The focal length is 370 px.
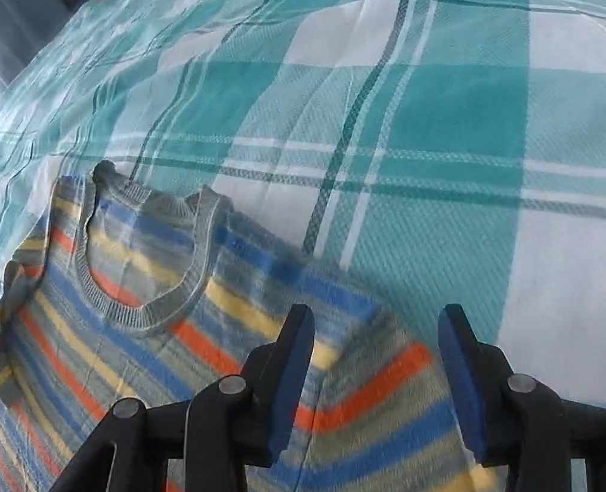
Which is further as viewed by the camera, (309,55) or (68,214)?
(68,214)

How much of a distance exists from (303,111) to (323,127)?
2.2 cm

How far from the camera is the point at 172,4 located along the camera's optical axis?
47.2 centimetres

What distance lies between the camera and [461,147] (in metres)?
0.159

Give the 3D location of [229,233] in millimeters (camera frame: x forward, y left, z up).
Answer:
(190, 38, 6)

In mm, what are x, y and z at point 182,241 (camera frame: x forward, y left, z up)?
(207, 71, 2)

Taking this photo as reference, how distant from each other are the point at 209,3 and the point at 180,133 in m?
0.278

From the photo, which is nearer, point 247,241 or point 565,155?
point 565,155

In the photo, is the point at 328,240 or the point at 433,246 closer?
the point at 433,246

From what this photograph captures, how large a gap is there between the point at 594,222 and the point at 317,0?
291 mm

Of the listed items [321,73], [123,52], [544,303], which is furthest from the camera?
[123,52]

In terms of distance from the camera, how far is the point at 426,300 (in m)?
0.140

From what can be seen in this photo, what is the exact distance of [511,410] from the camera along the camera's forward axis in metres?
0.066

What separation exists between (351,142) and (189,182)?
106 millimetres

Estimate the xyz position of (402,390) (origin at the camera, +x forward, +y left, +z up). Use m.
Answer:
(0.128, -0.036, -0.056)

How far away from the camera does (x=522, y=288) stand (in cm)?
12.3

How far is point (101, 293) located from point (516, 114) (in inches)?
10.93

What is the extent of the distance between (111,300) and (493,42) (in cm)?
29.6

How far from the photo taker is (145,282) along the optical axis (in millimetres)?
211

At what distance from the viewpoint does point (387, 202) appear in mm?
165

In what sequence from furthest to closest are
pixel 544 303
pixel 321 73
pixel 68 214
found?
pixel 68 214 → pixel 321 73 → pixel 544 303

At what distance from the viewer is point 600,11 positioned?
154 millimetres

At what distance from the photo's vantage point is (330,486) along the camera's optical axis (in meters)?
0.125
